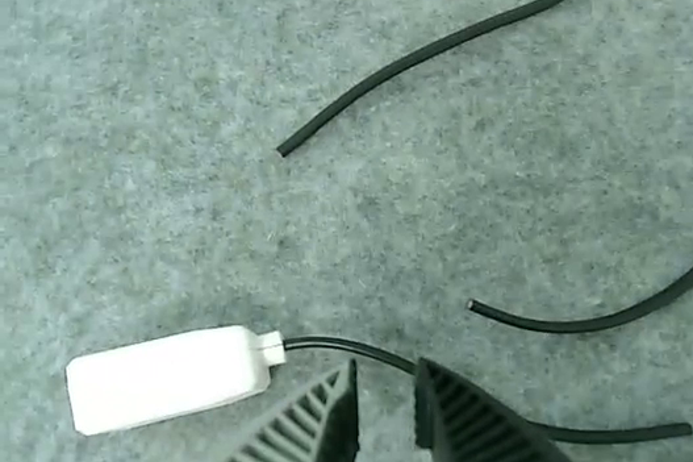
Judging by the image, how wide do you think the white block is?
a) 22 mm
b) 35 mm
a) 22 mm

